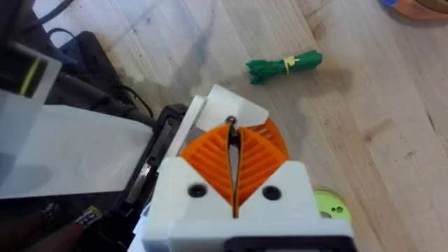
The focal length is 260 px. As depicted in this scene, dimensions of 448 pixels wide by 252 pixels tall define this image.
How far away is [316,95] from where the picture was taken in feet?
1.223

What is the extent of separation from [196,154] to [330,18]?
308 mm

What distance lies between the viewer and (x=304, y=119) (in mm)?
381

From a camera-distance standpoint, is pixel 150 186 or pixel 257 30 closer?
pixel 150 186

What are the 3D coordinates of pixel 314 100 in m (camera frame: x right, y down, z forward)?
(0.127, -0.031, 0.375)

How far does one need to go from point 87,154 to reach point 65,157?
0.013 meters

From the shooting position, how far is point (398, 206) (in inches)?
15.08

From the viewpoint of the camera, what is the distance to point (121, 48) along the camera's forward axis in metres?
0.403

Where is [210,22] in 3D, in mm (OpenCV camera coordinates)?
(-23, -147, 376)

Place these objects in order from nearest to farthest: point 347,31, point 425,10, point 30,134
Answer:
point 30,134 → point 425,10 → point 347,31

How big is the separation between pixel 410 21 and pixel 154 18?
358 millimetres

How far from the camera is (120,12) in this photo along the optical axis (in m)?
0.393

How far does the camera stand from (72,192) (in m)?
0.164

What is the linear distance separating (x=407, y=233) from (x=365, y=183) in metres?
0.102

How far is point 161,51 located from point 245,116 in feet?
0.784

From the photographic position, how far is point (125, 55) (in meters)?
0.404

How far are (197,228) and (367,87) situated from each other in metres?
0.351

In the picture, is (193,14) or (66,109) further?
(193,14)

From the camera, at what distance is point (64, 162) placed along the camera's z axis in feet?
0.501

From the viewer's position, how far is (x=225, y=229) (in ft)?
0.304

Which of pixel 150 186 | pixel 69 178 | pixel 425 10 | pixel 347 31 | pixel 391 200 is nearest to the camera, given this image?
pixel 69 178

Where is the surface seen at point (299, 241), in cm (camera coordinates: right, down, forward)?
(2.6, 4.2, 9.0)

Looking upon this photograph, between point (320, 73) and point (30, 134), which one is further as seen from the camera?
point (320, 73)
